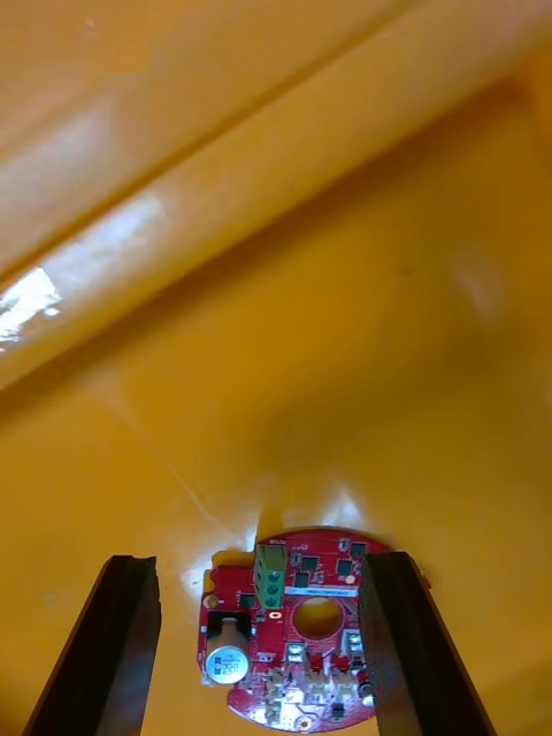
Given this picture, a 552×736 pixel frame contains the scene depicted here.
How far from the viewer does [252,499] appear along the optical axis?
16.7cm

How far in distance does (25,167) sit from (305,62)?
0.275 feet

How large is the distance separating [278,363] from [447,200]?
2.84 inches

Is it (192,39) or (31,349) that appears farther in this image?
(31,349)

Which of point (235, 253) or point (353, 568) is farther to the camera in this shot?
point (353, 568)

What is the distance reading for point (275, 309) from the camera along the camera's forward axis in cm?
14.4

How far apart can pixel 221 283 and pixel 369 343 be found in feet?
0.170

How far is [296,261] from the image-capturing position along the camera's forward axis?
139mm

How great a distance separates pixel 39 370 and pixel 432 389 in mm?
132

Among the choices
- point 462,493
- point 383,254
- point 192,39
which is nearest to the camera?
point 192,39

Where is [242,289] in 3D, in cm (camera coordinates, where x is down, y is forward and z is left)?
(-2.1, 14.2, 0.7)

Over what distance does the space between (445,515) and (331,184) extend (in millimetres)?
128

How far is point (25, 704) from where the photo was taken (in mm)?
198

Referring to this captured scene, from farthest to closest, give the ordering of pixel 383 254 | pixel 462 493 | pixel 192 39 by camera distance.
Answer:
1. pixel 462 493
2. pixel 383 254
3. pixel 192 39

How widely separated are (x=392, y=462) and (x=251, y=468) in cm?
5.1

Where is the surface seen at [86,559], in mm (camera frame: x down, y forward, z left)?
(78, 173, 69)

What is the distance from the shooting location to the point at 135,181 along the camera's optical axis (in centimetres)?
13.0

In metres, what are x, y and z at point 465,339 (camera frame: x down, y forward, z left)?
(-0.006, 0.149, -0.066)

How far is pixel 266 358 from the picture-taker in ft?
0.489

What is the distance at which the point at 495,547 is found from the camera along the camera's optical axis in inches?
6.99

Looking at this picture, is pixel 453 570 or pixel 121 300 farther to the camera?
pixel 453 570

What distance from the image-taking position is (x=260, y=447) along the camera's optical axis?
16.0cm

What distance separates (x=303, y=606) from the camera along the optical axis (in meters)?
0.179
